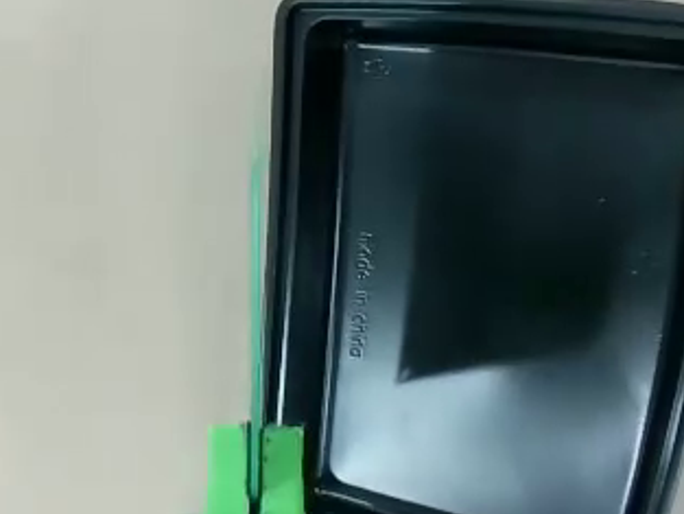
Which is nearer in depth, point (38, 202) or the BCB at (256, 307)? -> BCB at (256, 307)
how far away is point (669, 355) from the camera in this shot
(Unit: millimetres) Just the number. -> 224
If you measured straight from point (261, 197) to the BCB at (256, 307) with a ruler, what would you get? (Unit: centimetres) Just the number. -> 4.0
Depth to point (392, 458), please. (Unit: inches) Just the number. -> 10.9
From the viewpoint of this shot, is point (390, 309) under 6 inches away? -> no
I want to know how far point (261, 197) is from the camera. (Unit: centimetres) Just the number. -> 27.7
